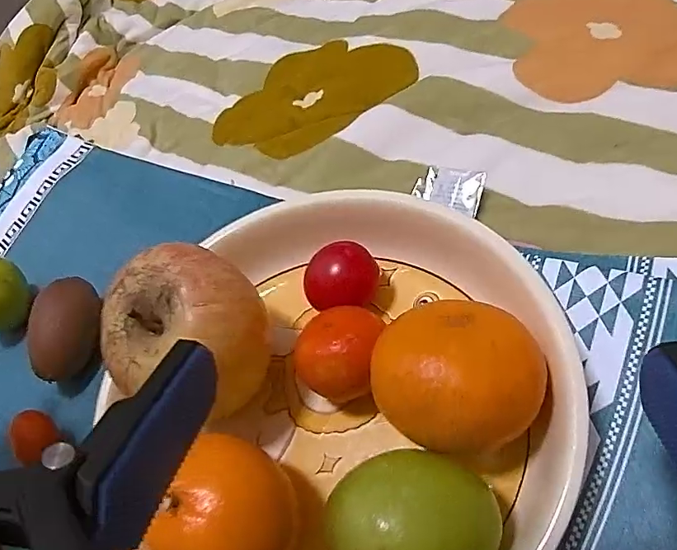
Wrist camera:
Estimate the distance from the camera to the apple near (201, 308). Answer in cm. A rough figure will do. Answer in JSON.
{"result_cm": 18}
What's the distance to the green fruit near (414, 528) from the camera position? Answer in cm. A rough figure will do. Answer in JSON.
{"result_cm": 12}
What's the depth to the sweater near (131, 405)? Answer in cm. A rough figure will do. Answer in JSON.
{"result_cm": null}
